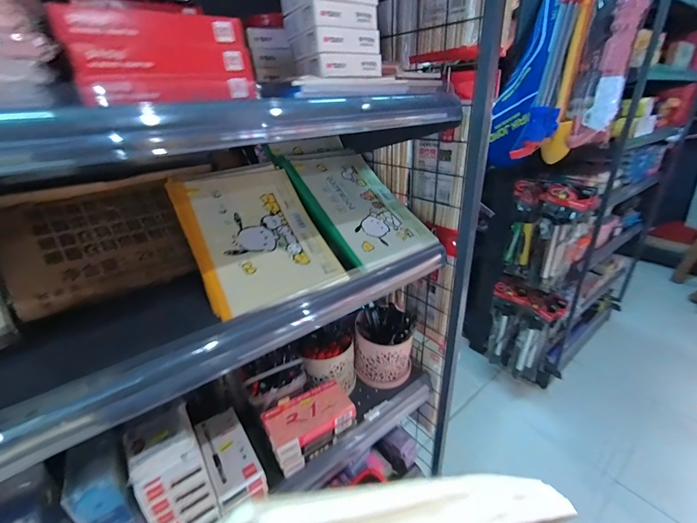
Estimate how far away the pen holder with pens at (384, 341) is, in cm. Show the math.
Opposite edges: (384, 303), (384, 389)
True size ≈ 20.0 cm
Apparent size = 389 - 303 = 86 px
Focal length ≈ 330 px
Depth = focal length · true size / apparent size = 330 · 20.0 / 86 = 76.7 cm
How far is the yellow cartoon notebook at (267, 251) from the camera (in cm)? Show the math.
Opposite edges: (228, 170), (278, 303)
True size ≈ 22.0 cm
Apparent size = √((278 - 228)² + (303 - 170)²) = 142 px
Depth = focal length · true size / apparent size = 330 · 22.0 / 142 = 51.1 cm
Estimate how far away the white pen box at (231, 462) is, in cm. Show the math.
Opposite edges: (210, 417), (246, 499)
True size ≈ 15.0 cm
Apparent size = √((246 - 210)² + (499 - 417)²) = 90 px
Depth = focal length · true size / apparent size = 330 · 15.0 / 90 = 55.0 cm
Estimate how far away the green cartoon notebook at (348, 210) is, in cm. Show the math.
Opposite edges: (278, 158), (438, 244)
True size ≈ 33.3 cm
Apparent size = √((438 - 278)² + (244 - 158)²) = 182 px
Depth = focal length · true size / apparent size = 330 · 33.3 / 182 = 60.4 cm
